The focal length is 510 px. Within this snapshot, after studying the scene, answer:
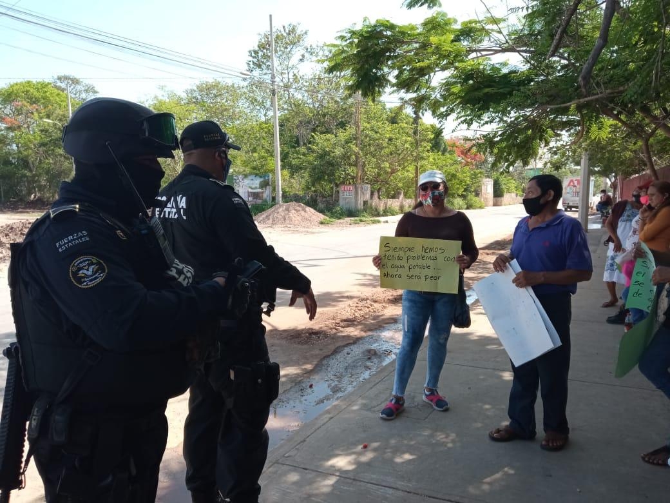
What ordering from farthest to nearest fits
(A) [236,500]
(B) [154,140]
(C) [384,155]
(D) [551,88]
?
(C) [384,155], (D) [551,88], (A) [236,500], (B) [154,140]

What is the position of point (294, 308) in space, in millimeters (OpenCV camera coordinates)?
(-614, 856, 7723)

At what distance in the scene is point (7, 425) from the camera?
1.68 metres

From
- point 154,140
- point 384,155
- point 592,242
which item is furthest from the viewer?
point 384,155

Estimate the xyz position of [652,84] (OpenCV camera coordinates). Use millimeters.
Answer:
(2353, -1232, 3807)

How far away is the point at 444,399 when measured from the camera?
384cm

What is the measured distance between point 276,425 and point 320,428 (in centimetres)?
48

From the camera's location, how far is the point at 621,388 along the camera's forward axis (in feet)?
13.6

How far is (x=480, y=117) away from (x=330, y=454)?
4.13 m

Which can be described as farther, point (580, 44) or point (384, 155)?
point (384, 155)

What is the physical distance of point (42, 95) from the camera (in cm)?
4341

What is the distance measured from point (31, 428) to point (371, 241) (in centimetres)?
1606

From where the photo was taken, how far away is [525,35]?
573 centimetres

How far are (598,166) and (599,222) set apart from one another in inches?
110

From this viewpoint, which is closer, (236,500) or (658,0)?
(236,500)

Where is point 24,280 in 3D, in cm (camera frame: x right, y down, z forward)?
(-95, 9, 157)

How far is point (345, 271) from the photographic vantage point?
1116 cm

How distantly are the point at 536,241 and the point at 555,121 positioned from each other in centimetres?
392

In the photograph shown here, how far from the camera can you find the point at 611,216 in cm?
724

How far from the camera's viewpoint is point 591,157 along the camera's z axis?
1822cm

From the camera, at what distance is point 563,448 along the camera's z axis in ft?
10.4

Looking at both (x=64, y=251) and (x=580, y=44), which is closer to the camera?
(x=64, y=251)

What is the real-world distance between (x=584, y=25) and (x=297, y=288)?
16.2ft
